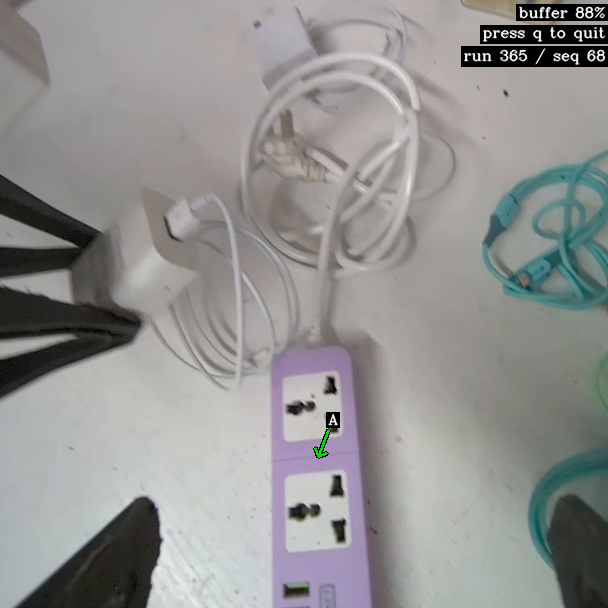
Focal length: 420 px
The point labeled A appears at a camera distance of 22.6 cm.
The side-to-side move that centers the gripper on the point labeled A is 1.9 cm to the left.
